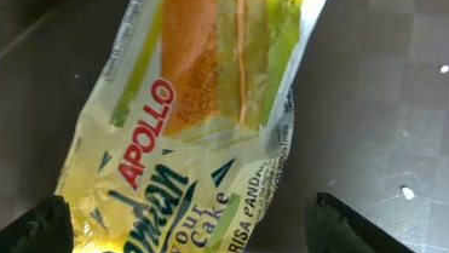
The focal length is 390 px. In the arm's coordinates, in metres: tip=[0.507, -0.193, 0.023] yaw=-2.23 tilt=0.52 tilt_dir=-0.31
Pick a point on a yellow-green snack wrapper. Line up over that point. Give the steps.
Yellow-green snack wrapper: at (172, 173)
Spot straight below the gripper: (191, 198)
Gap right in the image ~ -0.006 m
Gap up in the image ~ 0.007 m
Image right, in the arm's axes = (cos(yaw), sin(yaw)) = (cos(-2.23), sin(-2.23)) = (-0.612, -0.790)
Image up, in the arm's axes = (-sin(yaw), cos(yaw)) = (0.790, -0.612)
Move = gap right * image right + gap up * image up = -0.006 * (-0.612, -0.790) + 0.007 * (0.790, -0.612) = (0.009, 0.000) m
Goal = tip + move = (0.507, -0.193) + (0.009, 0.000) = (0.516, -0.193) m
Distance to move = sqrt(0.009**2 + 0.000**2) = 0.009 m
Lined up to begin with (within 0.02 m)? 0.009 < 0.02, so yes
